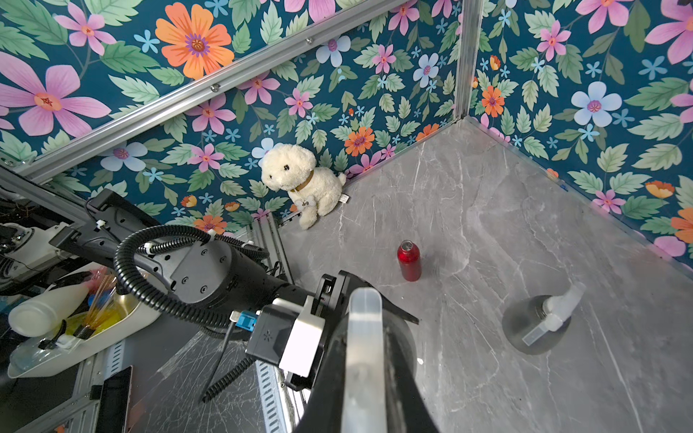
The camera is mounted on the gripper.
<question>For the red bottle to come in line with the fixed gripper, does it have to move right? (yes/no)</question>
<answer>no</answer>
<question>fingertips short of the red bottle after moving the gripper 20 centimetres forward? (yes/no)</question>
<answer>yes</answer>
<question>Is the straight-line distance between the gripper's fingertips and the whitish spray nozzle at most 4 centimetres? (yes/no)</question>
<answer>yes</answer>
